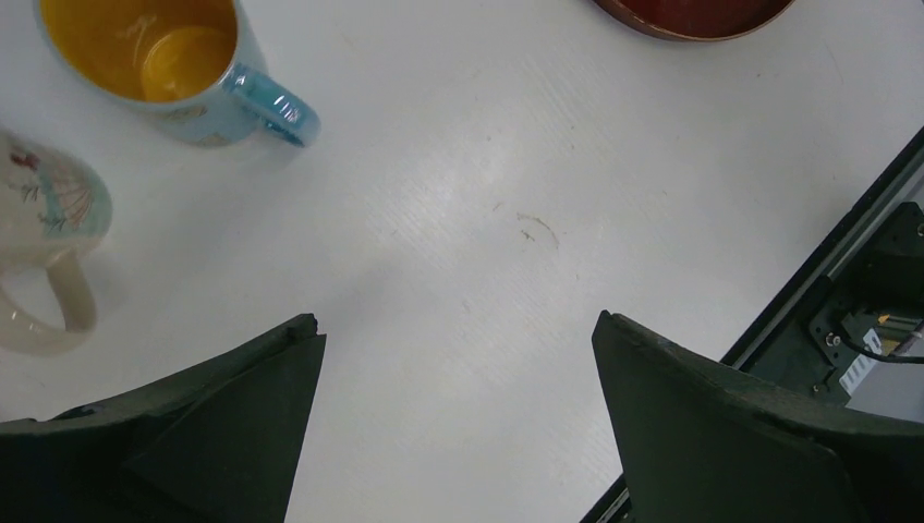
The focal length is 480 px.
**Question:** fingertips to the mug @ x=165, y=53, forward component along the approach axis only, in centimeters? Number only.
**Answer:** 23.1

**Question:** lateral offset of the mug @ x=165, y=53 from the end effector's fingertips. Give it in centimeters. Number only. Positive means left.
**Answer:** 20.7

